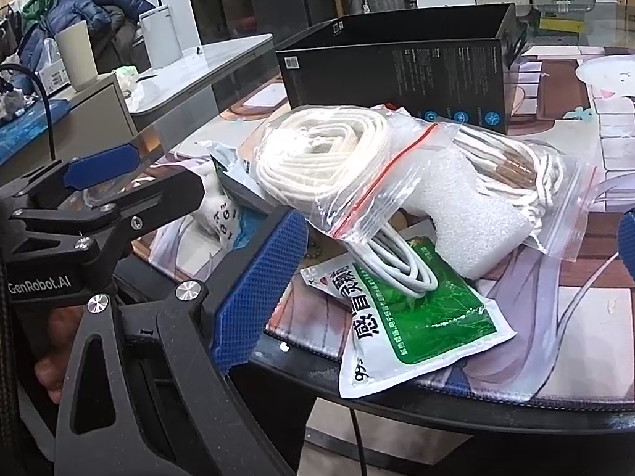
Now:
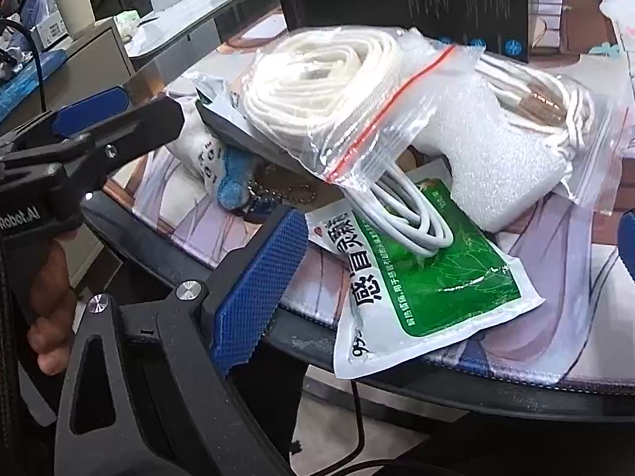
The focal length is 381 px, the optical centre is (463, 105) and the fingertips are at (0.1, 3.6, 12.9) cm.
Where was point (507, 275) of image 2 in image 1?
[484, 313]
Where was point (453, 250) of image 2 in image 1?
[438, 293]
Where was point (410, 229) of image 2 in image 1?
[402, 275]
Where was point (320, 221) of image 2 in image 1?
[325, 272]
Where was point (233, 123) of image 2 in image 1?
[249, 188]
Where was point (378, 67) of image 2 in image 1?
[372, 144]
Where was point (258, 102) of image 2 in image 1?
[269, 171]
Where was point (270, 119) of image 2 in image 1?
[282, 186]
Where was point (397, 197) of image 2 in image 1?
[390, 251]
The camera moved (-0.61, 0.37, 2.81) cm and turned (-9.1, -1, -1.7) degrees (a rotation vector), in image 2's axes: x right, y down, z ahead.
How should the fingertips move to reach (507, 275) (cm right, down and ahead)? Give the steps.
Same point in image 1: (484, 313)
Lens distortion: too large to triangulate
Depth ≈ 11.8 cm
Right of the camera ≈ 1.5 cm
Down from the camera ≈ 5.7 cm
Offset = (right, down, depth) − fingertips = (1.5, 5.7, 11.8) − (0.1, 3.6, 12.9) = (1.4, 2.1, -1.1) cm
Would the fingertips close on that exact spot? maybe
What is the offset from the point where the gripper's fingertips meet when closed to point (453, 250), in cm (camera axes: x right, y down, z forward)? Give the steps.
Same point in image 1: (438, 293)
Lens distortion: too large to triangulate
Depth ≈ 12.5 cm
Right of the camera ≈ -0.3 cm
Down from the camera ≈ 5.0 cm
Offset = (right, down, depth) − fingertips = (-0.3, 5.0, 12.5) − (0.1, 3.6, 12.9) = (-0.4, 1.4, -0.4) cm
Would the fingertips close on that exact spot? maybe
